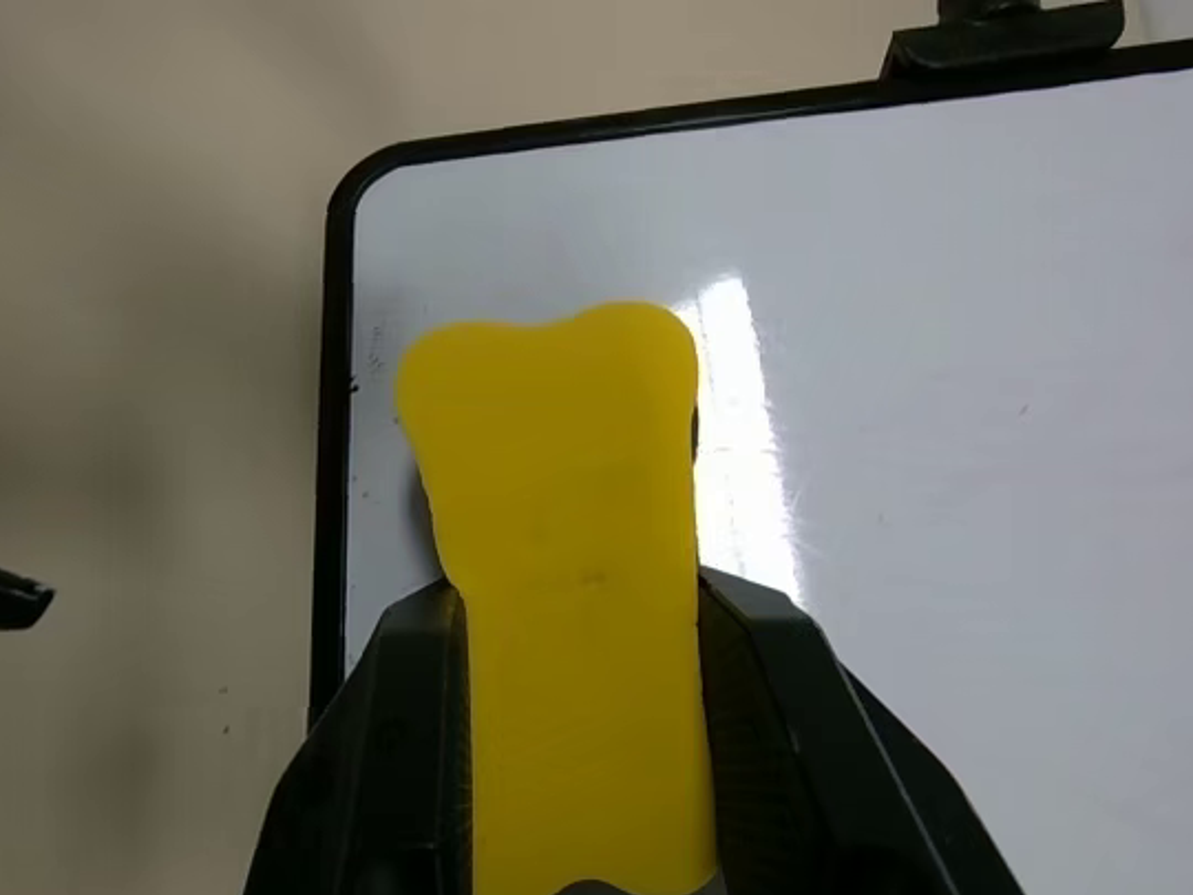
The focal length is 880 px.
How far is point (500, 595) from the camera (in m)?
0.094
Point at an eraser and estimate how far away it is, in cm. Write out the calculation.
Location: (568, 575)
Edge pixels: (542, 324), (584, 880)
Apparent size = sqrt((584 - 542)^2 + (880 - 324)^2) = 558 px
True size: about 6.0 cm
Depth = focal length * true size / apparent size = 880 * 6.0 / 558 = 9.5 cm
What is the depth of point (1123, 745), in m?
0.106
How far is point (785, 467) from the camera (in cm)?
11.9
